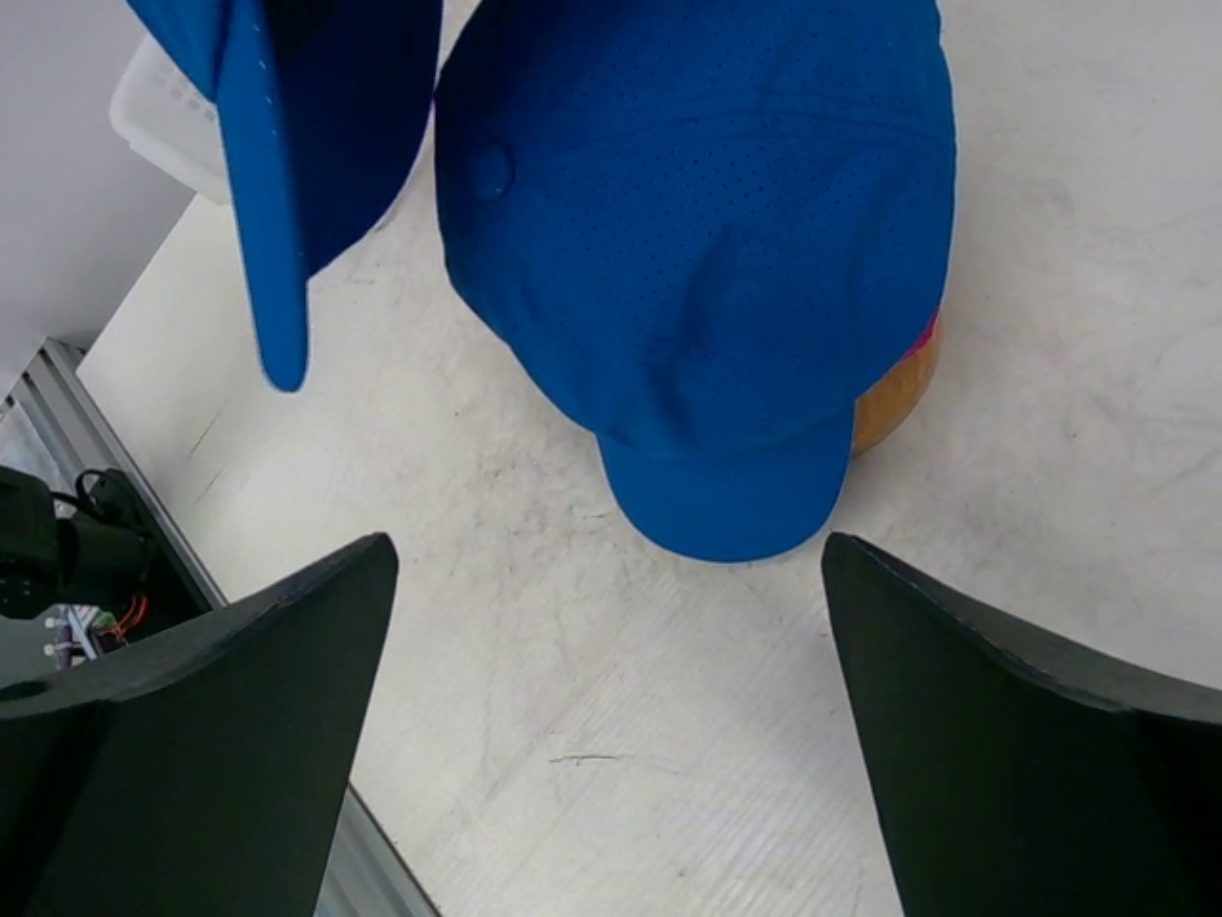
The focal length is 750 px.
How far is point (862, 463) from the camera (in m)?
0.381
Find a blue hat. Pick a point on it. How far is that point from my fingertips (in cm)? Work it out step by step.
Where the fingertips would meet: pixel (606, 556), depth ≈ 14.9 cm
Blue hat: pixel (697, 191), depth ≈ 19.3 cm
Ahead = object depth - fingertip depth = 19.3 - 14.9 = 4.4 cm
Right of the fingertips ≈ 2.3 cm
Down from the fingertips ≈ -8.9 cm
Distance = sqrt(ahead^2 + right^2 + down^2) = sqrt(4.4^2 + 2.3^2 + (-8.9)^2) = 10.2 cm
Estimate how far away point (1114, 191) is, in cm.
36.0
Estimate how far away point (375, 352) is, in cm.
54.2
